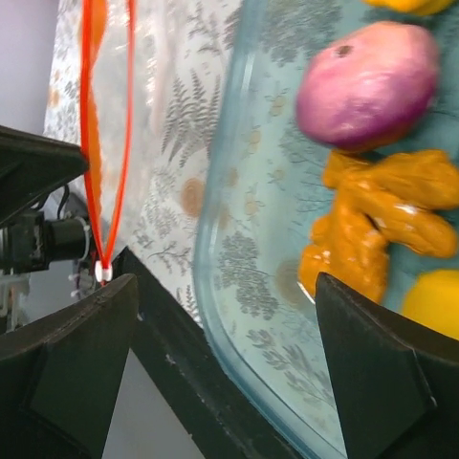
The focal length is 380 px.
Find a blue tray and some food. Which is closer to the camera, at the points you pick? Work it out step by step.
Blue tray: pixel (266, 195), depth ≈ 31.5 cm
Food: pixel (368, 86), depth ≈ 17.9 cm
Depths: 17.9 < 31.5
Closer: food
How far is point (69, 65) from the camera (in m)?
0.600
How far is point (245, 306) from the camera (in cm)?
33.9
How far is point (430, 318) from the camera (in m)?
0.173
